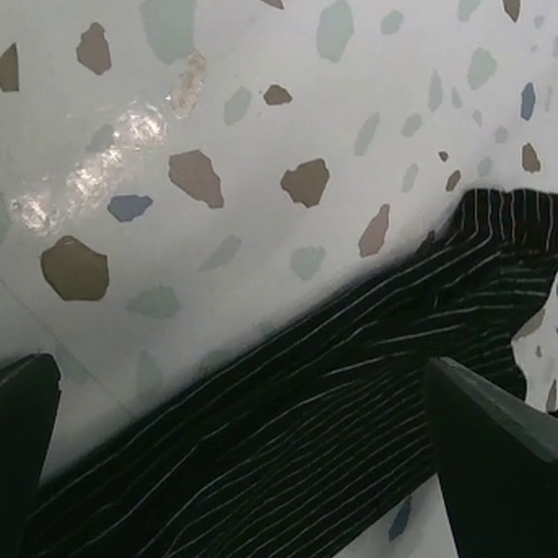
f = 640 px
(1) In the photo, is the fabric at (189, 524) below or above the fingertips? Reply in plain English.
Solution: The fabric at (189, 524) appears below the fingertips in the photo.
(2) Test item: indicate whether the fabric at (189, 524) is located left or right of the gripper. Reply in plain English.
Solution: Should be left.
